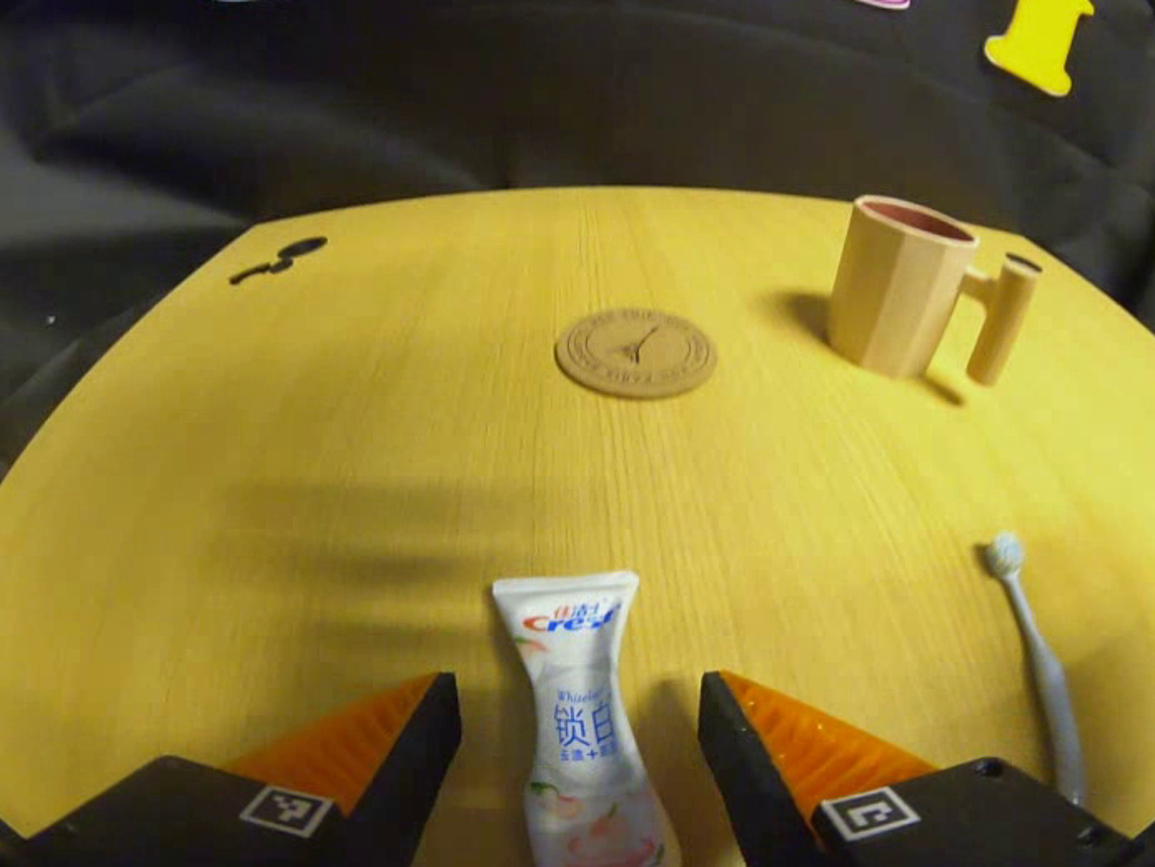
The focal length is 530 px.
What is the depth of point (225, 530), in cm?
20.7
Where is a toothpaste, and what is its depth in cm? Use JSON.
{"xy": [589, 777], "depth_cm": 11.5}
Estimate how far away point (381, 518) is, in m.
0.21
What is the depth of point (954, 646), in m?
0.16
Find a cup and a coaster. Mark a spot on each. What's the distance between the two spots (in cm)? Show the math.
Cup: pixel (904, 288), depth ≈ 23.8 cm
Coaster: pixel (636, 353), depth ≈ 30.0 cm
Difference in the image plane ≈ 14.7 cm
Depth difference = 30.0 − 23.8 = 6.2 cm
Straight-line distance = √(difference in the image plane² + depth difference²) = √(14.7² + 6.2²) = 16.0 cm
